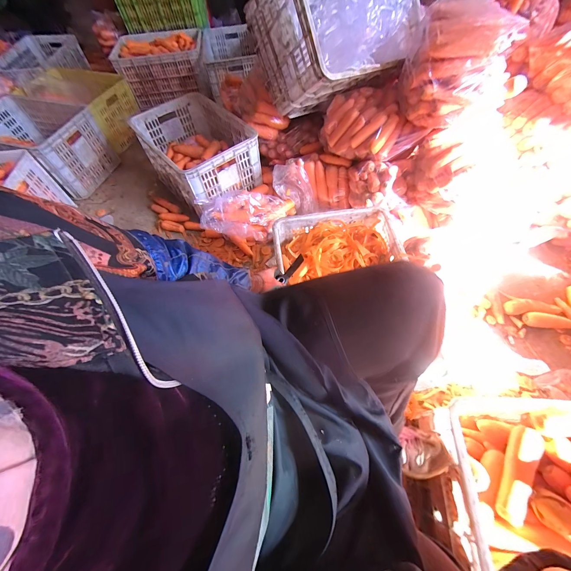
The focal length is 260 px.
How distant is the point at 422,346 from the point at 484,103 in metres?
0.87

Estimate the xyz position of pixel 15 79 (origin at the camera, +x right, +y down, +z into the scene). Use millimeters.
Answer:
(-1490, -1139, 1459)

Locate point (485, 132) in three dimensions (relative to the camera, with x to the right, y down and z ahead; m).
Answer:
(0.652, -0.497, 0.861)

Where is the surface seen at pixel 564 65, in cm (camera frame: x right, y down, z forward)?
(90.3, -71.1, 85.6)

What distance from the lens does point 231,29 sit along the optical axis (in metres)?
1.60

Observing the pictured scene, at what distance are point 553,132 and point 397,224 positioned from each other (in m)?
0.63

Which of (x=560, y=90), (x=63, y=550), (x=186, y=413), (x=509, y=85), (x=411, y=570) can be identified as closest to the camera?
(x=63, y=550)

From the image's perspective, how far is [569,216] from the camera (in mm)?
972

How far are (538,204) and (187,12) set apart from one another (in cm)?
204.9

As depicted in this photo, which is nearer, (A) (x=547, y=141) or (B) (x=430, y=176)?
(B) (x=430, y=176)

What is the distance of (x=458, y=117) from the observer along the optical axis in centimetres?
81.3

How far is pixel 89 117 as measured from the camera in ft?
4.12

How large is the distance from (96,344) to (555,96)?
1455 mm

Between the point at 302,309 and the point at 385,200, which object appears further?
the point at 385,200

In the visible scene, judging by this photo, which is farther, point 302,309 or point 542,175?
point 542,175

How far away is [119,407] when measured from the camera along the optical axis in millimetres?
157

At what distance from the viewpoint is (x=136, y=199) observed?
1.36 meters

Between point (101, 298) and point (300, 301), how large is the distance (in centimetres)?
25.0

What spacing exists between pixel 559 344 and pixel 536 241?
414mm

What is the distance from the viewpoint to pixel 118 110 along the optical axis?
145.6 centimetres

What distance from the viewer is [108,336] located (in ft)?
0.47

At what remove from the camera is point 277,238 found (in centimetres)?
79.7

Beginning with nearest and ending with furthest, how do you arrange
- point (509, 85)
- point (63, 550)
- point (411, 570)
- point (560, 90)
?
point (63, 550) < point (411, 570) < point (509, 85) < point (560, 90)
